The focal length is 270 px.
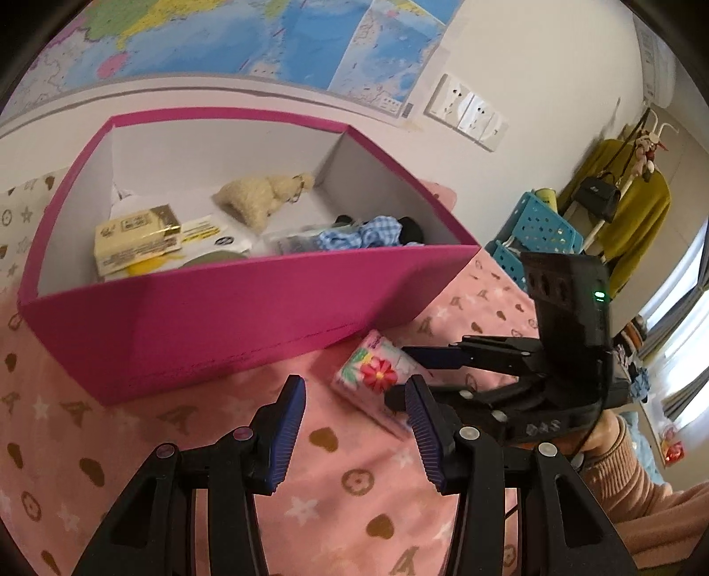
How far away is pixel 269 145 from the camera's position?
10.61 inches

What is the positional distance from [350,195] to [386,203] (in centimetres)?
6.6

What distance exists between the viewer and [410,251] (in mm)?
152

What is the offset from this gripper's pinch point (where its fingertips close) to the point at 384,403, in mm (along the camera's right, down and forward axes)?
(20, 29, 51)

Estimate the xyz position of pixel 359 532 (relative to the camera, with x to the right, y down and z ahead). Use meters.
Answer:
(0.002, 0.138, 0.129)

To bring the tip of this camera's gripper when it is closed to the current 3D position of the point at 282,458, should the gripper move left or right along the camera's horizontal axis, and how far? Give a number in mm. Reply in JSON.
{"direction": "left", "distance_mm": 23}

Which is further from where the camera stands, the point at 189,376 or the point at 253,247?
the point at 253,247

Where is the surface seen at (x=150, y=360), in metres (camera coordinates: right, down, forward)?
(-0.102, 0.024, 0.107)

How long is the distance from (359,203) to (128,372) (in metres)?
0.292

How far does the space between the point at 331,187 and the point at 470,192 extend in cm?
41.3

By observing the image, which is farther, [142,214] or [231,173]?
[231,173]

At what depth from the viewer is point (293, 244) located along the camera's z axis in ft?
0.704

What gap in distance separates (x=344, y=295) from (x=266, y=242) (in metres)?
0.103

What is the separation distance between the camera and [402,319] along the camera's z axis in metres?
0.253

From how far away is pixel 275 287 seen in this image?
0.117 metres

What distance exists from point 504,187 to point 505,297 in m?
0.444

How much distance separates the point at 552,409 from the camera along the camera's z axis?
114 mm

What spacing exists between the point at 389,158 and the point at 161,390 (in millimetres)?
295

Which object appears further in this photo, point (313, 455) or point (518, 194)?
point (518, 194)

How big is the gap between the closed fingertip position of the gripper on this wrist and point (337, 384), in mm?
62

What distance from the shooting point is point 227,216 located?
0.835 ft

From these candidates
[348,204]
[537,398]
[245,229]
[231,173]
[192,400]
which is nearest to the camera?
[537,398]

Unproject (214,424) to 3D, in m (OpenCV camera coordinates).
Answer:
(-0.087, 0.070, 0.142)

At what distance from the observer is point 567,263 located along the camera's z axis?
11.1 cm

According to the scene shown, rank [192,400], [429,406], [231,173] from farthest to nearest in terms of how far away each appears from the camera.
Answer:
1. [231,173]
2. [192,400]
3. [429,406]

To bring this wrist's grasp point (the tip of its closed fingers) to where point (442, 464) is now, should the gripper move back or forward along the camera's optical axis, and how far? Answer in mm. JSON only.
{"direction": "back", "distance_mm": 63}

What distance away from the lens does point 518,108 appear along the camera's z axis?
1.312ft
